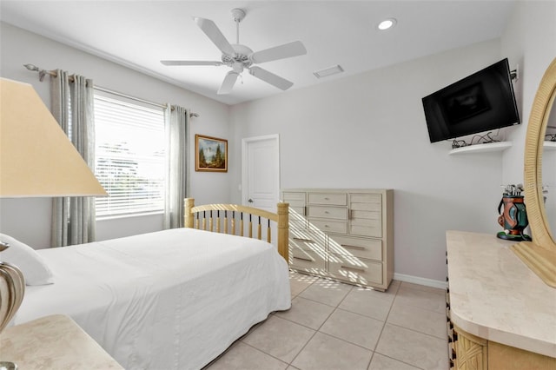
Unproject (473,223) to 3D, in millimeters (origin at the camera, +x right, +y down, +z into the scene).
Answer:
(2139, 422, 2646)

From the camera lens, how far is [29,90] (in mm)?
558

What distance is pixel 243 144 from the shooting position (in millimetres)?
4535

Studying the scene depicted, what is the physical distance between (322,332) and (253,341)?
59 cm

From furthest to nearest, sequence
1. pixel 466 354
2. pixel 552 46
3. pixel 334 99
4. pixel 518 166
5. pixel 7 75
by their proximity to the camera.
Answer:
pixel 334 99 → pixel 7 75 → pixel 518 166 → pixel 552 46 → pixel 466 354

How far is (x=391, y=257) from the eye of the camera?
9.85 ft

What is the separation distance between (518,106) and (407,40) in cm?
125

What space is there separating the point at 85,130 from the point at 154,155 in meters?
0.90

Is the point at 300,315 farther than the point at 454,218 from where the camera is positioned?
No

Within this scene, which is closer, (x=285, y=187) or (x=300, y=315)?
(x=300, y=315)

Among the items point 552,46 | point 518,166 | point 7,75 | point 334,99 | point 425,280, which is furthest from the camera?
point 334,99

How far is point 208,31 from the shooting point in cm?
165

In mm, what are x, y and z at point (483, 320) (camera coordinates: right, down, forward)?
(580, 384, 684)

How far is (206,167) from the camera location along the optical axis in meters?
4.20

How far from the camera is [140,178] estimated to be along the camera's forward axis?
10.8 ft

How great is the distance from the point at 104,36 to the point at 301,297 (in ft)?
11.3

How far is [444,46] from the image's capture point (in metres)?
2.69

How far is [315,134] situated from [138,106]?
252cm

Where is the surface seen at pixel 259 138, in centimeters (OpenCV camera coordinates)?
(-33, -83, 432)

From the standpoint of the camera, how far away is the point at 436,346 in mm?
1848

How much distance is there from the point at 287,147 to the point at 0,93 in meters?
3.60

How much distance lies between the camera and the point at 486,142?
8.32ft

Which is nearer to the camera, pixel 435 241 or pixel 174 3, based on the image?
pixel 174 3
